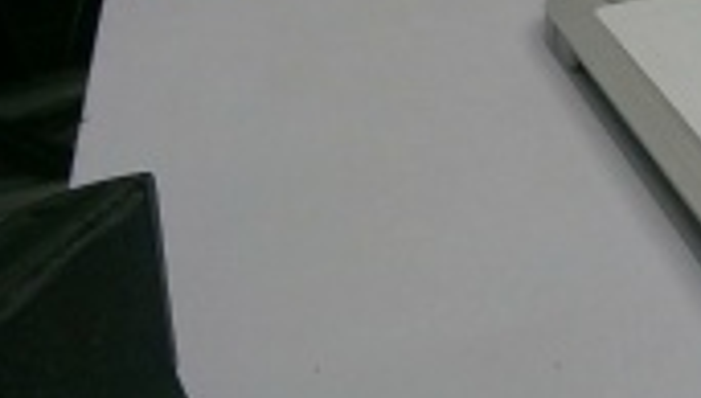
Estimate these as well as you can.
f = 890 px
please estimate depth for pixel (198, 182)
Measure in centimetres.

The camera is 29.0 cm from pixel (198, 182).

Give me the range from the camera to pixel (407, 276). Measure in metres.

Around 0.239 m.

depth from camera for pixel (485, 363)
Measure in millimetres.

Around 210 mm.

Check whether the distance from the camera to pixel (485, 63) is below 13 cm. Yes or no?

no

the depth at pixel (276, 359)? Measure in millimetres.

About 226 mm from the camera.

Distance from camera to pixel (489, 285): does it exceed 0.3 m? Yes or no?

no

